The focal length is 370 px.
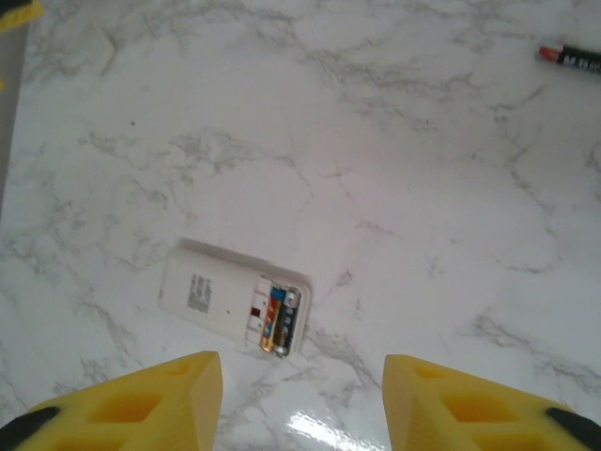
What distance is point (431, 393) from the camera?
0.225ft

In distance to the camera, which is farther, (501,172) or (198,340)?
(198,340)

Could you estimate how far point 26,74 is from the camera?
1.510 ft

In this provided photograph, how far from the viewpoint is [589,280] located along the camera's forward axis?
0.608ft

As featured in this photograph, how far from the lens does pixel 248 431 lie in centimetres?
26.9

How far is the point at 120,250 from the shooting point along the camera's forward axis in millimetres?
350

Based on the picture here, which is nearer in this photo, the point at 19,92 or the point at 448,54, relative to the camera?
the point at 448,54

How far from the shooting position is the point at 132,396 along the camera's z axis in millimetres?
70

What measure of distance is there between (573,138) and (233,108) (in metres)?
0.232

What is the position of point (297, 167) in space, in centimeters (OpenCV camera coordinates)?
(-0.2, -4.4, 26.9)

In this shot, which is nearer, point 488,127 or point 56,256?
point 488,127

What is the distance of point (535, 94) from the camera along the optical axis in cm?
20.3

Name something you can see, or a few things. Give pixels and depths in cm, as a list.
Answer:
- remote control [202, 293]: 27.6 cm
- marble table [423, 188]: 22.7 cm
- loose battery [573, 58]: 18.9 cm

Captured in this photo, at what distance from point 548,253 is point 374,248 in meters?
0.095

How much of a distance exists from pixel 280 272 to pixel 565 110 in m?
0.197

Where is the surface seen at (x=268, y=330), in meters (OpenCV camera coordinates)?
(-0.022, 0.070, 0.254)

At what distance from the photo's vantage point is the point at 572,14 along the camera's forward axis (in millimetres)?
199

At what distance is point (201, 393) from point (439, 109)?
0.213 meters
